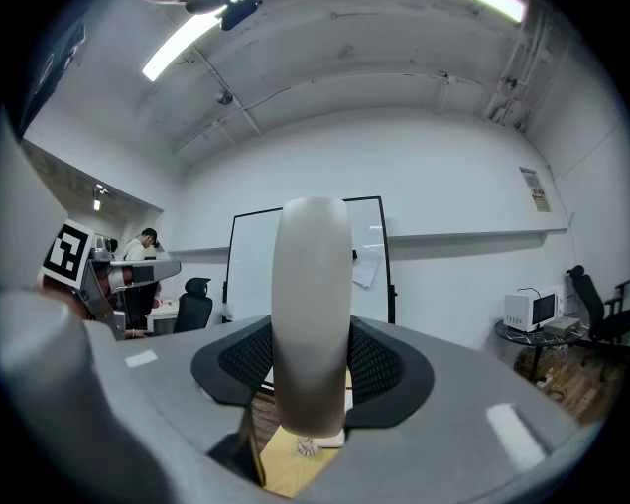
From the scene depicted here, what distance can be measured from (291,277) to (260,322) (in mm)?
39

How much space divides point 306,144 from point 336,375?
195.8 centimetres

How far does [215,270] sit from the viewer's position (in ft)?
5.32

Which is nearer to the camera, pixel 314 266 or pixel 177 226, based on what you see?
pixel 314 266

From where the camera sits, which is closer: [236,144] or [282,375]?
[282,375]

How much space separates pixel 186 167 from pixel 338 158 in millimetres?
3166

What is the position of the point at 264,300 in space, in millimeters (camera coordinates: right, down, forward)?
(-361, 345, 1019)

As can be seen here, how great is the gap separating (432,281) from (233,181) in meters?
2.40

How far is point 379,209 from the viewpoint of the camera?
935mm

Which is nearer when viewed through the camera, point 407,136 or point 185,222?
point 407,136

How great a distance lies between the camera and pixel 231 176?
1743 millimetres

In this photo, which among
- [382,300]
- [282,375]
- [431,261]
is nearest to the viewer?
[282,375]

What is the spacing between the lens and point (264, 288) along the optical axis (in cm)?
103.7

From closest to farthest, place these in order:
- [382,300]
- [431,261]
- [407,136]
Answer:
1. [382,300]
2. [431,261]
3. [407,136]

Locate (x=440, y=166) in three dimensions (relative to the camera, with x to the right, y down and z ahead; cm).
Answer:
(118.1, -80.2, 104.7)

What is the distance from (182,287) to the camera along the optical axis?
176.9 cm

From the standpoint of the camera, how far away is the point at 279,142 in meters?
1.65

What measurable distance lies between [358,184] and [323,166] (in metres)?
0.42

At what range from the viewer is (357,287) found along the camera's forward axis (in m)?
0.87

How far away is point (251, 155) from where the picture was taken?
174.3cm

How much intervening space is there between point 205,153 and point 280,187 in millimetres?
2084

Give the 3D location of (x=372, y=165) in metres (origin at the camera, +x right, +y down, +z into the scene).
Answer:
(0.537, -0.807, 1.227)

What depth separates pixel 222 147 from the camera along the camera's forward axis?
2020 millimetres
